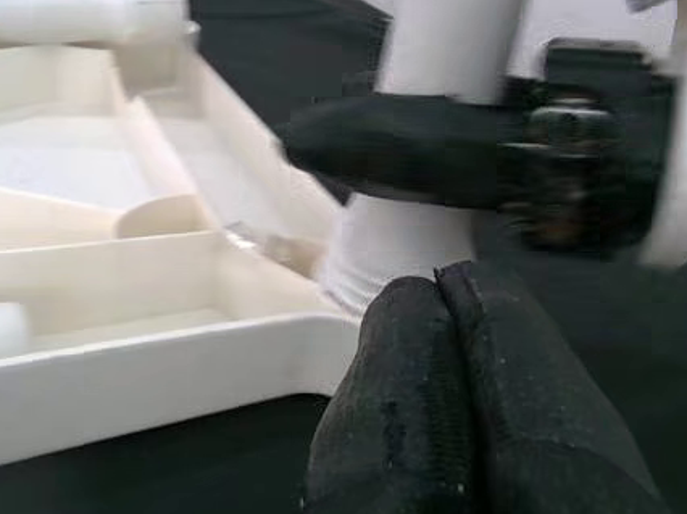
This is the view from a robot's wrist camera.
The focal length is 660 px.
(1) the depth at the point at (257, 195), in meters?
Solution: 0.300
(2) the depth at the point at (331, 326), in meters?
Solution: 0.180
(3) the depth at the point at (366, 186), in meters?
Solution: 0.177
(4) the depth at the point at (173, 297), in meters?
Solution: 0.207
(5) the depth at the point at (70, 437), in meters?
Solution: 0.165
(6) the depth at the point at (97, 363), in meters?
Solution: 0.156
